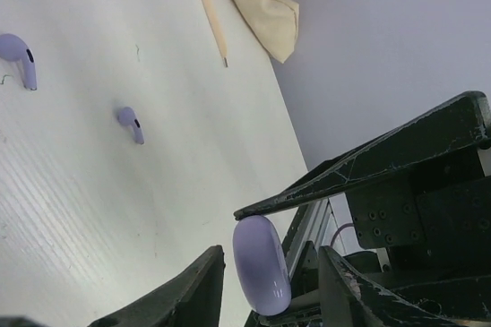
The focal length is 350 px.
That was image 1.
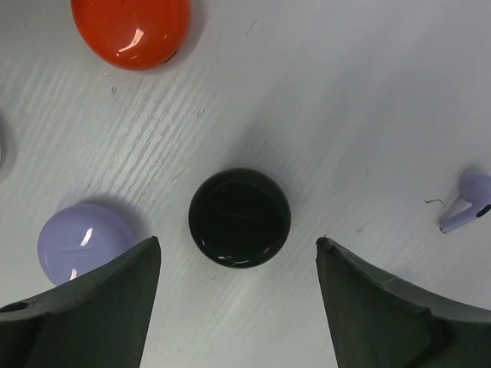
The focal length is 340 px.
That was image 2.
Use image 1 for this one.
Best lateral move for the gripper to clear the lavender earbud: right.
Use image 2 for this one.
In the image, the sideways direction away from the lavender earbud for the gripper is left.
